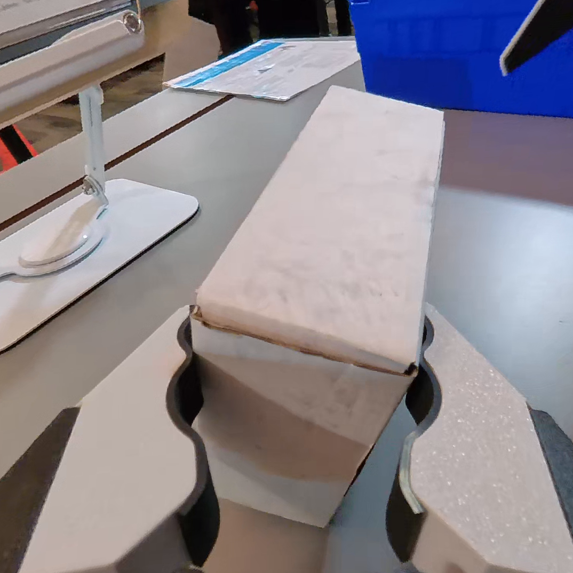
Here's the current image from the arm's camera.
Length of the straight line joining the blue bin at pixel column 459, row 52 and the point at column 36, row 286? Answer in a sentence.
The point at column 36, row 286 lies at a distance from the blue bin at pixel column 459, row 52 of about 41.9 centimetres.

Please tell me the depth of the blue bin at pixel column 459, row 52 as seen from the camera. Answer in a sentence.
The estimated depth of the blue bin at pixel column 459, row 52 from the camera is 41.7 centimetres.

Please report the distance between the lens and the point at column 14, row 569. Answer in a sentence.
The camera's distance to the point at column 14, row 569 comes out to 5.8 centimetres.

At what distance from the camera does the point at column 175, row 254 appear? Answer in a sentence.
From where the picture was taken, the point at column 175, row 254 is about 36.3 centimetres away.

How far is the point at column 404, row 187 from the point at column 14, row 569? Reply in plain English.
Straight-line distance, the point at column 404, row 187 to the point at column 14, row 569: 13.3 centimetres.

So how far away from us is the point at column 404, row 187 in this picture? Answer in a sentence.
Looking through the camera, the point at column 404, row 187 is about 14.1 centimetres away.

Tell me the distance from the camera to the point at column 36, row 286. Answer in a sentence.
The camera's distance to the point at column 36, row 286 comes out to 36.4 centimetres.

